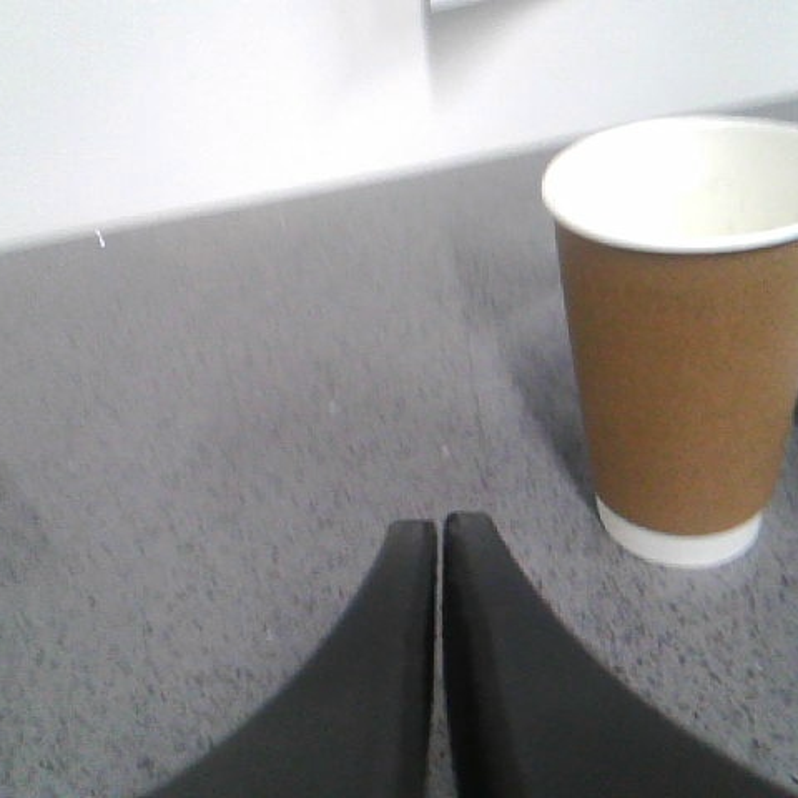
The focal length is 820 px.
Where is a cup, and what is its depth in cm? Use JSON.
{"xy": [697, 341], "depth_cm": 22.2}
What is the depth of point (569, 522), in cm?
31.4
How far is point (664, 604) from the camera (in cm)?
27.8
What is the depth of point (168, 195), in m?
0.614
